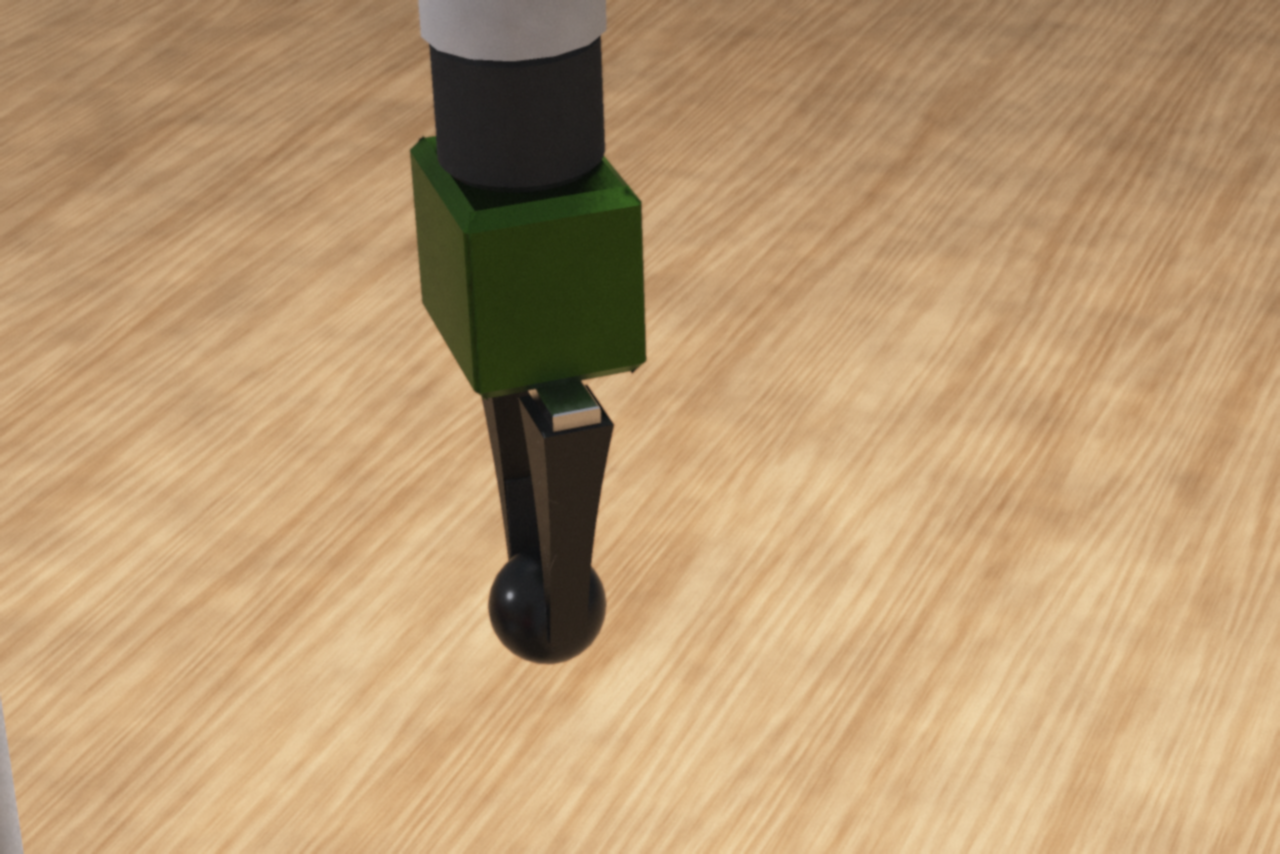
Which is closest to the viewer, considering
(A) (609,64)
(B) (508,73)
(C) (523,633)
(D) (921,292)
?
(B) (508,73)

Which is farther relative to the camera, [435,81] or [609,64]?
[609,64]

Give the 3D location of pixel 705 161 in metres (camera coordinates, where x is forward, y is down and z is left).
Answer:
(1.610, -0.168, -0.041)

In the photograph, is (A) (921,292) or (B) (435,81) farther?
(A) (921,292)

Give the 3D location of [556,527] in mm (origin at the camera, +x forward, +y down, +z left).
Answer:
(796, 31, 26)

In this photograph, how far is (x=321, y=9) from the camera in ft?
6.110

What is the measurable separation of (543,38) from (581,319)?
0.089 meters

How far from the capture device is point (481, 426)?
51.40 inches

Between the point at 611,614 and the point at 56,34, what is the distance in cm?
86.1

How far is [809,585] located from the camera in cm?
117.1

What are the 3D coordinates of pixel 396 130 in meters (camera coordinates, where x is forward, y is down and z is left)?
(1.657, -0.193, 0.158)

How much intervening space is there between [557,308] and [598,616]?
0.129 meters

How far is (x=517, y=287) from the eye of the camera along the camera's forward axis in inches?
29.74

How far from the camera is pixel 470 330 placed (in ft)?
2.491

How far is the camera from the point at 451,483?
125.4cm

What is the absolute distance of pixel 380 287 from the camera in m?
1.450

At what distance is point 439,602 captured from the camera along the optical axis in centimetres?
116.0

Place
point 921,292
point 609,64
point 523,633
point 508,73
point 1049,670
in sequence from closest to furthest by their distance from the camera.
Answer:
point 508,73, point 523,633, point 1049,670, point 921,292, point 609,64

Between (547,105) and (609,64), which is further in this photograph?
(609,64)

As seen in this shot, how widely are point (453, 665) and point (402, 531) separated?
11.8 centimetres

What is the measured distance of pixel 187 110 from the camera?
66.50 inches

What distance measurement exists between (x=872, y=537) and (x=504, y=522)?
0.377 metres
